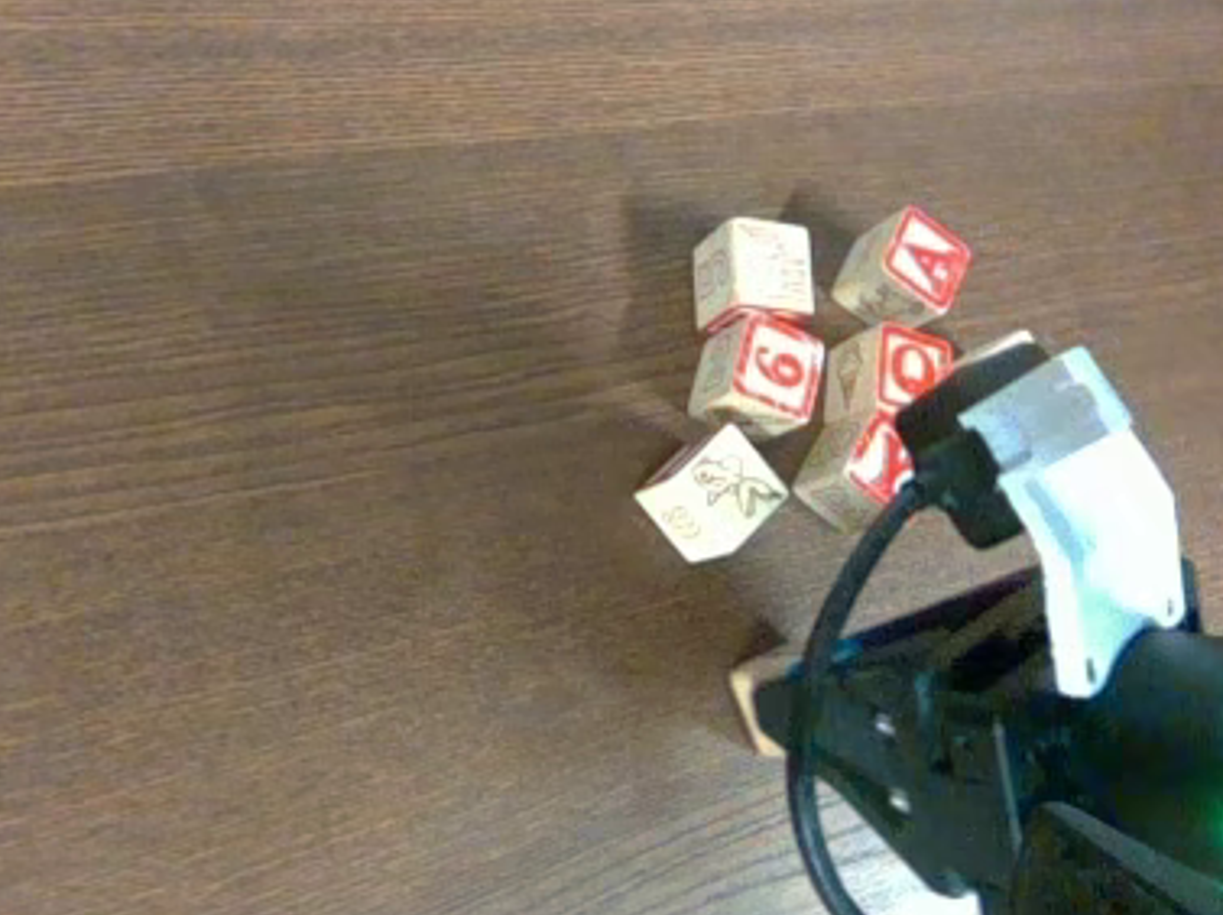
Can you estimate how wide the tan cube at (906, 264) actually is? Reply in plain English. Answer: The real width of the tan cube at (906, 264) is roughly 3.9 centimeters.
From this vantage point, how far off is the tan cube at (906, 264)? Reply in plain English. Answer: From the viewpoint of this photo, the tan cube at (906, 264) is 37.0 centimeters away.
